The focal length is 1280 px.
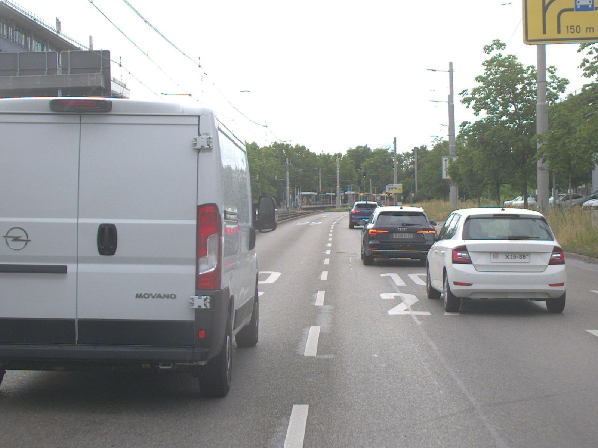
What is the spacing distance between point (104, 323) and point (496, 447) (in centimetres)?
262

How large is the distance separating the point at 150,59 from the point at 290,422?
260 cm

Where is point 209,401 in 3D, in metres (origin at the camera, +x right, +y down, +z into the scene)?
(-0.61, 1.20, 8.70)

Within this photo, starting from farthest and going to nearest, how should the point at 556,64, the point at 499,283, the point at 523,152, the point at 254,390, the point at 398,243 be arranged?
the point at 523,152 > the point at 556,64 > the point at 398,243 > the point at 499,283 > the point at 254,390

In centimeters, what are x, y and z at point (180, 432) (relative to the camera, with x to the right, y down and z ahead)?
(-76, 133, 821)

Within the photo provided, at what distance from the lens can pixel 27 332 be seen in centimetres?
829

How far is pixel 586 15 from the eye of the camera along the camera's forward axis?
29.2 meters

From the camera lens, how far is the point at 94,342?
8.23 meters

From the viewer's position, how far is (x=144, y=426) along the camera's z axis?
839 cm

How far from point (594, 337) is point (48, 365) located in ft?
25.6

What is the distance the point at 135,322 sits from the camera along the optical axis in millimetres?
8283

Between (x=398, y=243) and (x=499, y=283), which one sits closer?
(x=499, y=283)

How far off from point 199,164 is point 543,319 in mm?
9458

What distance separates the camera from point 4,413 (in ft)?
28.3

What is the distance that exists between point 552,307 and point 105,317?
9.62 metres

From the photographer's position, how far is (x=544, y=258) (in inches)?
651

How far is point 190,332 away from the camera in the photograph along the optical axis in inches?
325

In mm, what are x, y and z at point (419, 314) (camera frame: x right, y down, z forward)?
(1601, 1194, 17048)

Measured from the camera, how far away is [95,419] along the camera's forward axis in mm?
8642

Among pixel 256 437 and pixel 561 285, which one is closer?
pixel 256 437

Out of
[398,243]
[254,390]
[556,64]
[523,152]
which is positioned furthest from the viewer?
[523,152]

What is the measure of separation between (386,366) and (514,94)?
43.8m

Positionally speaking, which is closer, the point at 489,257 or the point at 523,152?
the point at 489,257
